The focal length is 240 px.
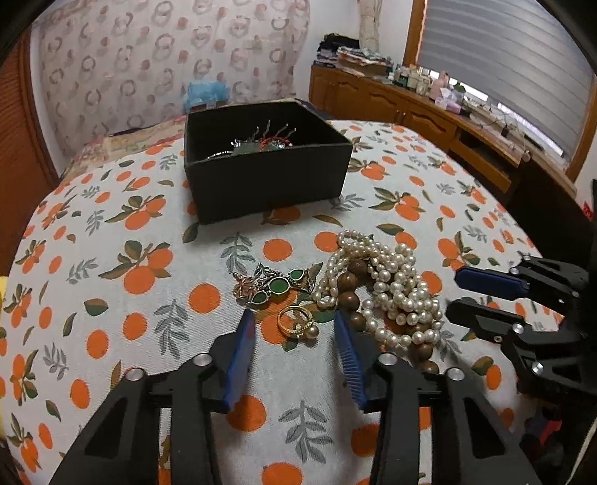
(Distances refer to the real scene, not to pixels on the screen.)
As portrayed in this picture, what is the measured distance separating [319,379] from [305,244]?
0.314 ft

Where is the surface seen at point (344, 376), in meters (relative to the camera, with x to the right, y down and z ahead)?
(0.026, 0.074, 0.114)

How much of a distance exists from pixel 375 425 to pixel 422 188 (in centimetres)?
25.3

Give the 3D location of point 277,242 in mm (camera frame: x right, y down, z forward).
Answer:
(-16, 0, 173)

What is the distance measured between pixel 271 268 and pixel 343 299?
53 millimetres

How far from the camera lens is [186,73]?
1.373m

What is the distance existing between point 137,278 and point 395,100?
5.269 ft

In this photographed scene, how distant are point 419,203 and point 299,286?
168 millimetres

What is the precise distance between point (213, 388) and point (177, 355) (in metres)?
0.066

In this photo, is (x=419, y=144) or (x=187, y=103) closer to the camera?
(x=419, y=144)

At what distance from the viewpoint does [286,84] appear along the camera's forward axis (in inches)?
70.36

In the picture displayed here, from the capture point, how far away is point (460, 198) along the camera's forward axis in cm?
25.4

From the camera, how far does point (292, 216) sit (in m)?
0.192

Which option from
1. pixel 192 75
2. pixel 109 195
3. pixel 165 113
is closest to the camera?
pixel 109 195

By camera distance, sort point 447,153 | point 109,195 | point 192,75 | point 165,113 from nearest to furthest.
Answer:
point 109,195, point 447,153, point 192,75, point 165,113

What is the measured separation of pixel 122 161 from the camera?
0.238m

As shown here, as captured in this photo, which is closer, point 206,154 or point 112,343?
point 112,343

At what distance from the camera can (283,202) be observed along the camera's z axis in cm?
19.3

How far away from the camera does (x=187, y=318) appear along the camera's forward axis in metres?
0.126

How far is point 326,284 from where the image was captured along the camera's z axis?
0.149 m

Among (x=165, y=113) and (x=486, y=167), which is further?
(x=165, y=113)

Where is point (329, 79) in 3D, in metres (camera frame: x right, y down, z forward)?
(0.269, -1.425, 1.676)

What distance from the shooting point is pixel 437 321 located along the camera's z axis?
130mm
